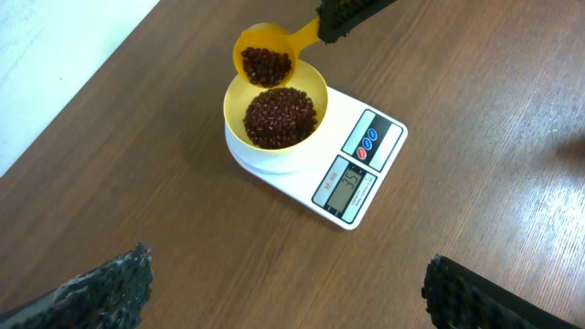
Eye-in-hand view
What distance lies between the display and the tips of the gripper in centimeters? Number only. 27.3
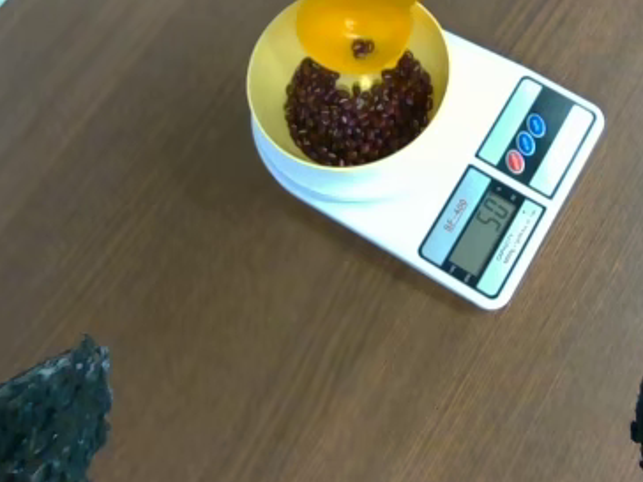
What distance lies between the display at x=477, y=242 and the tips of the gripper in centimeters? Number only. 26.7
